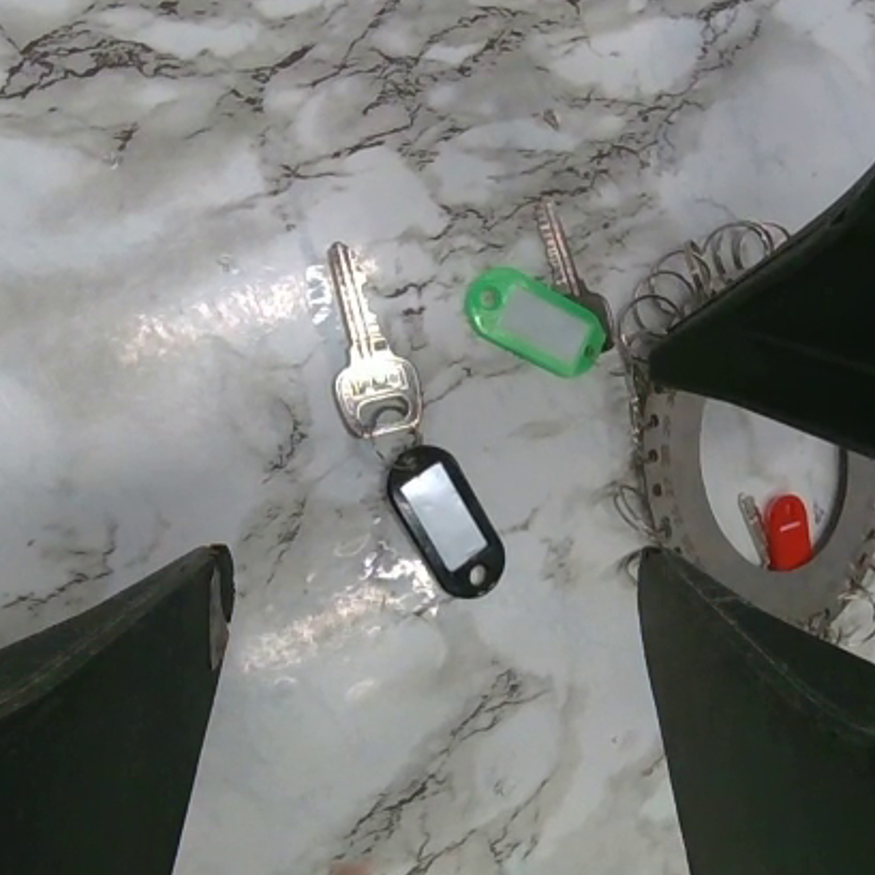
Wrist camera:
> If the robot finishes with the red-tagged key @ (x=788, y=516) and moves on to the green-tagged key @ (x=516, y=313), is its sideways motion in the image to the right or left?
Left
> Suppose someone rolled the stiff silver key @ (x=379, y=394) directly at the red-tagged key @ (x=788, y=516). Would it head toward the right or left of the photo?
Right
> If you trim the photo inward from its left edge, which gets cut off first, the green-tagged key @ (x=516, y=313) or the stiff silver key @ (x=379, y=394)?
The stiff silver key
